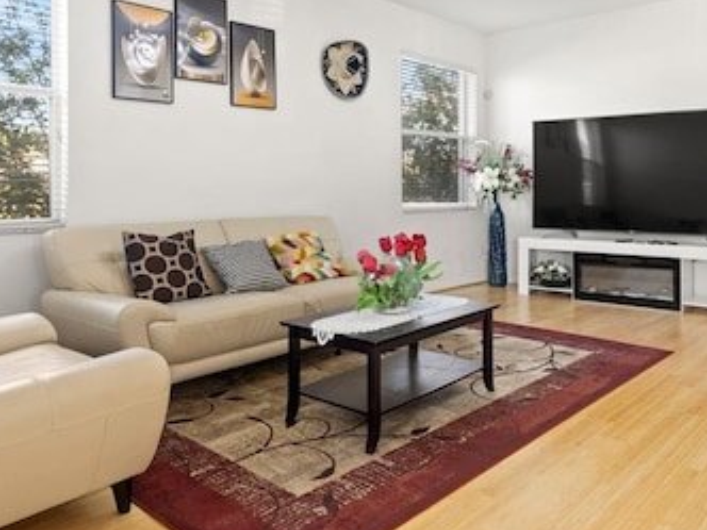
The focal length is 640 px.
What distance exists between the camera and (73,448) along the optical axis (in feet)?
6.27

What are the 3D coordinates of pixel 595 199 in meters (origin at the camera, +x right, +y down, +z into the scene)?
(2.25, -0.63, 5.86)

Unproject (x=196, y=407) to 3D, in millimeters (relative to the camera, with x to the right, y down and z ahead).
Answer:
(-766, 683, 3227)

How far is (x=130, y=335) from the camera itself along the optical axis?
2945 millimetres

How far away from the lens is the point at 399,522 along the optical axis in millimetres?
2157

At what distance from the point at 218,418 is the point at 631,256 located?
401 centimetres

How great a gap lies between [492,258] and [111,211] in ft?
13.0

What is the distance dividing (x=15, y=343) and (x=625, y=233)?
5112mm

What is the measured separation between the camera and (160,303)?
343cm

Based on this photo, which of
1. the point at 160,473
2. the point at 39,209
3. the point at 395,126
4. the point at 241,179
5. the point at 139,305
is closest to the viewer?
the point at 160,473

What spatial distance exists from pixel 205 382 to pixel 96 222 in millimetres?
1138

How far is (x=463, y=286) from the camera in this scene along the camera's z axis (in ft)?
21.4

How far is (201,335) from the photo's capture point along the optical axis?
3194mm

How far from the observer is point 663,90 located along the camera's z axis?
221 inches

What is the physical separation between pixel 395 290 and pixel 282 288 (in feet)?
3.32

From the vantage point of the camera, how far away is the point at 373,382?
8.56 ft

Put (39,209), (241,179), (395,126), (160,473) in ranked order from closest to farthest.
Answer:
(160,473) → (39,209) → (241,179) → (395,126)

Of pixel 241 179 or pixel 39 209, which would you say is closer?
pixel 39 209

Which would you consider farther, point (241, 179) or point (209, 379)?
point (241, 179)

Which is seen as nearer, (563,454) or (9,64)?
(563,454)

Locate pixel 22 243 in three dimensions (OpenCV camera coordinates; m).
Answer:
(-1.79, -0.13, 3.46)

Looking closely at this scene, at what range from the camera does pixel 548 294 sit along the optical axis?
6.18 m

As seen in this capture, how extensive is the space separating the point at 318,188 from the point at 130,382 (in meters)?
3.24
